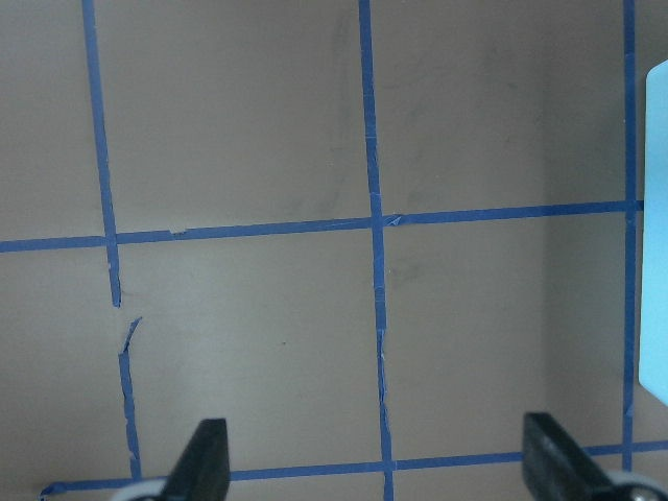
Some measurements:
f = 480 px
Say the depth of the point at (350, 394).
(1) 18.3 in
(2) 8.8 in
1
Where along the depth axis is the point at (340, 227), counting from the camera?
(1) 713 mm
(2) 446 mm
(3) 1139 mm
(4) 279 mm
2
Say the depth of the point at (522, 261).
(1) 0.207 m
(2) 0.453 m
2
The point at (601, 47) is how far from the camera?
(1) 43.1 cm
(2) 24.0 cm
1
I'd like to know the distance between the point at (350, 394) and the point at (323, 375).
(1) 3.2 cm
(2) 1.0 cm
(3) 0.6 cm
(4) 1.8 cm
1
